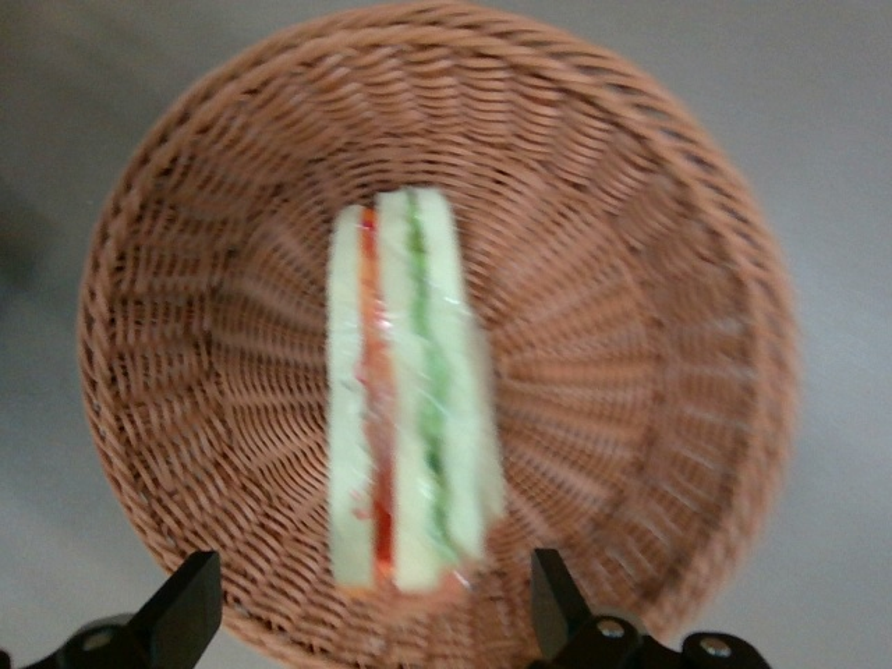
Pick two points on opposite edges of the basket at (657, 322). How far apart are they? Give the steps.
Physical span ≈ 28.3 cm
Edges: (78, 335), (795, 335)
Span in the image = 795 - 78 = 717 px
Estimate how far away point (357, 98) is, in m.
0.211
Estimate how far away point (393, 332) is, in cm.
21.2
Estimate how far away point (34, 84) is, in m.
0.261
